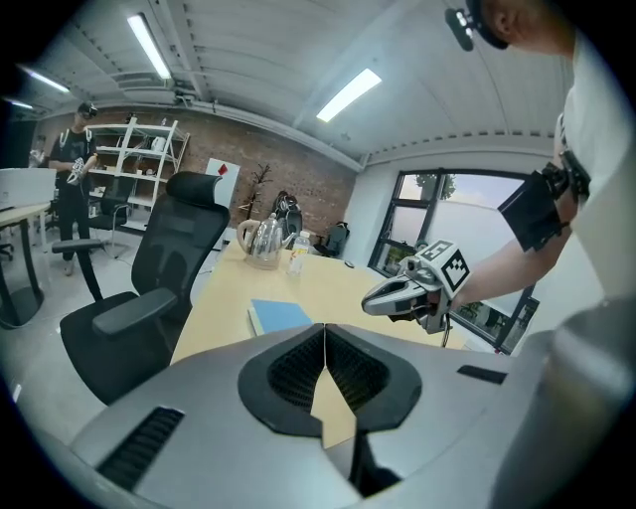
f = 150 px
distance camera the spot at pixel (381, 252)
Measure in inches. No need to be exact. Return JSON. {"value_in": 123}
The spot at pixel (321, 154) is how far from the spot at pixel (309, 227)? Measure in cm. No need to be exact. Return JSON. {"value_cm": 171}
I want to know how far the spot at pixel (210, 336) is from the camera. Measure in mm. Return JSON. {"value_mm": 227}
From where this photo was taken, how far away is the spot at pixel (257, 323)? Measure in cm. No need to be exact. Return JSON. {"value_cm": 31}
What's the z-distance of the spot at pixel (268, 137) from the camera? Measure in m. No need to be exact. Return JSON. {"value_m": 2.52}
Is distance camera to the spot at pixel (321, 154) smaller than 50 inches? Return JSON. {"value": false}
